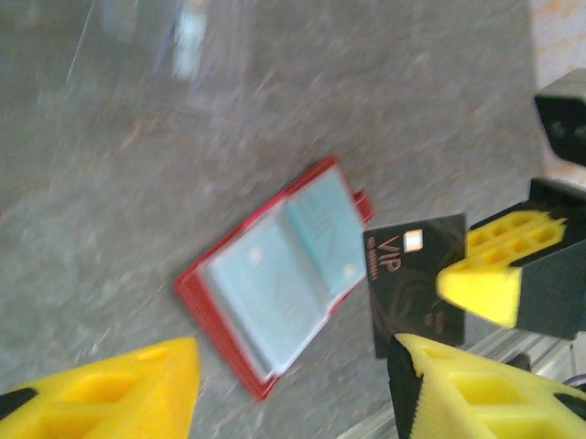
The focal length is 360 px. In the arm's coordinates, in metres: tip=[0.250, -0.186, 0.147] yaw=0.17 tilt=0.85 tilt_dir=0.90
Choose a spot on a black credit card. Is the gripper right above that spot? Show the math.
Black credit card: at (414, 279)
Going straight down, the gripper lands at: (136, 299)
Gap right in the picture: about 0.112 m
Gap up in the picture: about 0.010 m
Picture right, in the arm's axes = (cos(yaw), sin(yaw)) = (cos(0.17), sin(0.17)) = (0.986, 0.169)
Picture up, in the arm's axes = (-sin(yaw), cos(yaw)) = (-0.169, 0.986)
Move = gap right * picture right + gap up * picture up = 0.112 * (0.986, 0.169) + 0.010 * (-0.169, 0.986) = (0.109, 0.029) m
Target = tip + move = (0.250, -0.186) + (0.109, 0.029) = (0.359, -0.157) m
Length of the move = sqrt(0.109^2 + 0.029^2) = 0.113 m
Lined up (within 0.02 m)? 0.113 >= 0.02, so no
